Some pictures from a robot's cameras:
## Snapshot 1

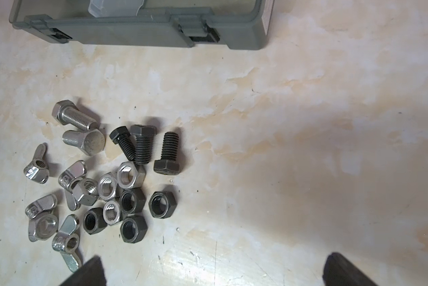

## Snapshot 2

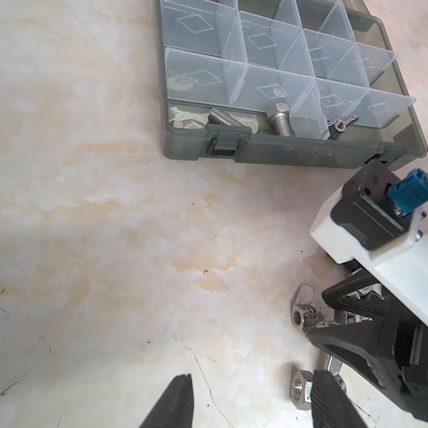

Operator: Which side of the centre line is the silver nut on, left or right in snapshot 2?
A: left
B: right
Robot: B
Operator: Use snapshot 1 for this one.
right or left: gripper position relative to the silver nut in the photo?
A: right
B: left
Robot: A
